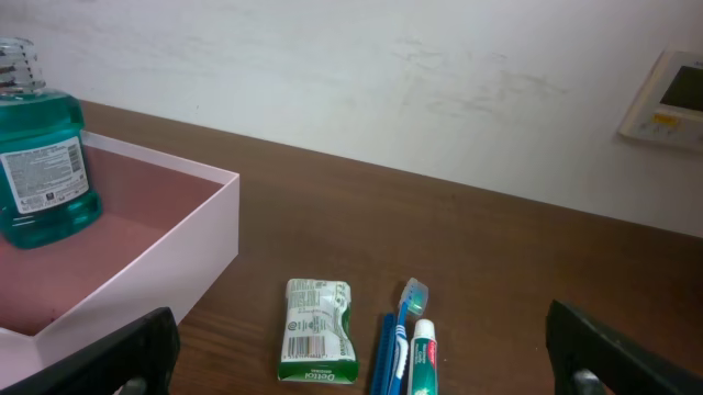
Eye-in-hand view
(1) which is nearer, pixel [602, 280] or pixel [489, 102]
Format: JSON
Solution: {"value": "pixel [602, 280]"}
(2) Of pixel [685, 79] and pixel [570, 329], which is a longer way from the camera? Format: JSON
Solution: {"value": "pixel [685, 79]"}
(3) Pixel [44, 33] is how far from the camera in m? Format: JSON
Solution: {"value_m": 0.606}
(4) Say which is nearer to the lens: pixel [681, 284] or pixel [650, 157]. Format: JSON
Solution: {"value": "pixel [681, 284]"}
